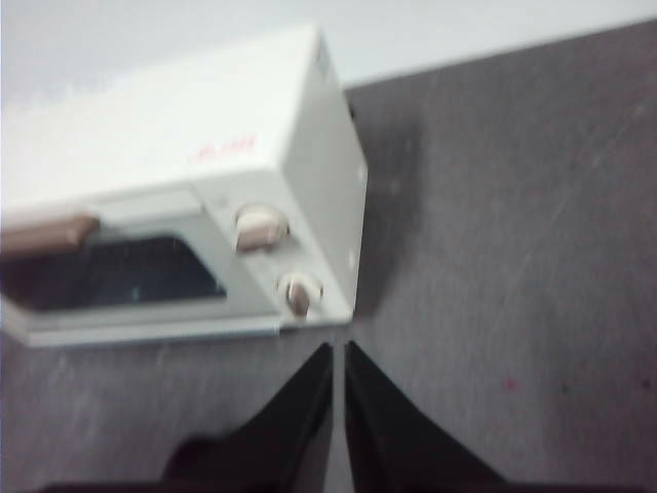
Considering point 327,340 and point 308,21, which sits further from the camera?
point 308,21

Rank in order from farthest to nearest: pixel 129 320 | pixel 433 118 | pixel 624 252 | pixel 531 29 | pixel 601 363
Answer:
pixel 531 29, pixel 433 118, pixel 129 320, pixel 624 252, pixel 601 363

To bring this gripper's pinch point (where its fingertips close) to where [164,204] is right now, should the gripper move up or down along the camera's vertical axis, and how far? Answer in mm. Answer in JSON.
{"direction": "up", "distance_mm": 57}

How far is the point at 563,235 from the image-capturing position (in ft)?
1.41

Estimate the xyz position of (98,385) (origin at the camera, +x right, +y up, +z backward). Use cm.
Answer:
(-23.6, -13.9, -46.0)

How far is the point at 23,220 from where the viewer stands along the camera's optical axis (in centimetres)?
33.2

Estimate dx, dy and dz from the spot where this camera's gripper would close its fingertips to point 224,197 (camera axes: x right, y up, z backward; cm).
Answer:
(-7.4, 6.0, -17.7)

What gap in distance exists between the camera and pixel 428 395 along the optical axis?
363 mm

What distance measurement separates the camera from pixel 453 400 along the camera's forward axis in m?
0.35

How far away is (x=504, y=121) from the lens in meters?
0.57

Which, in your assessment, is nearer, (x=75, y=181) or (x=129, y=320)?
(x=75, y=181)

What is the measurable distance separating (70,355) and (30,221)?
0.741 ft

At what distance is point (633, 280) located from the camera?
0.38 meters

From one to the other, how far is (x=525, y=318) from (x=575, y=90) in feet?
1.11

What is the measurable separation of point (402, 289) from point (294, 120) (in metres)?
0.20

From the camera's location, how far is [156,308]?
42.7 cm

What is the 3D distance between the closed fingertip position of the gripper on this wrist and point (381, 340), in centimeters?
29.3

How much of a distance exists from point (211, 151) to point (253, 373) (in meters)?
0.21

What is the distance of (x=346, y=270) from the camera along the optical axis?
390 mm

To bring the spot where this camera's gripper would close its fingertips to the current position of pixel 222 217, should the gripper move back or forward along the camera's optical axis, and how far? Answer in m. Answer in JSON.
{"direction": "forward", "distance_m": 0.190}

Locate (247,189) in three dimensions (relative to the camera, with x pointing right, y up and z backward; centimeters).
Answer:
(-5.6, 3.5, -29.2)

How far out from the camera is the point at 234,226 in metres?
0.32

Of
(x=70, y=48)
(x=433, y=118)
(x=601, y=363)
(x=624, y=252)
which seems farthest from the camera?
(x=70, y=48)

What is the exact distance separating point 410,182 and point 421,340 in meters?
0.21

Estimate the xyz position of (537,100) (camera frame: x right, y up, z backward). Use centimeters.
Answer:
(24.9, 18.0, -57.6)

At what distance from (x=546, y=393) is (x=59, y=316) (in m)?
0.44

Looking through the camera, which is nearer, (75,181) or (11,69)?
(75,181)
